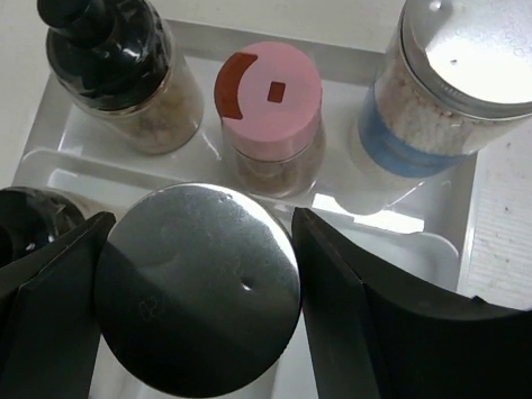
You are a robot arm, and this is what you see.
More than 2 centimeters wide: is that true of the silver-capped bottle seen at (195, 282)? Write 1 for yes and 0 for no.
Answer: 1
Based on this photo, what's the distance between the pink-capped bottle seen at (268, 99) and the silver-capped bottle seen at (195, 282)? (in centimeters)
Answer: 9.9 centimeters
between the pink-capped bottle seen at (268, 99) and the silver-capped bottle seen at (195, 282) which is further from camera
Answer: the pink-capped bottle
